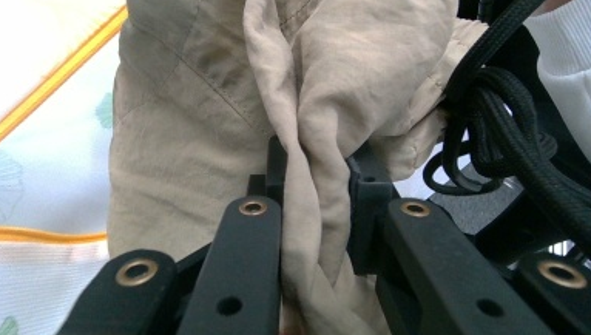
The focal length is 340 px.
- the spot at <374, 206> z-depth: 3.4 inches.
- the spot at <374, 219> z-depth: 3.4 inches.
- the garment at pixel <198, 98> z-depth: 5.0 inches.
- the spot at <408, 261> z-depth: 2.6 inches.
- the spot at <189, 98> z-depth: 5.1 inches.
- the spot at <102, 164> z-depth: 7.9 inches.
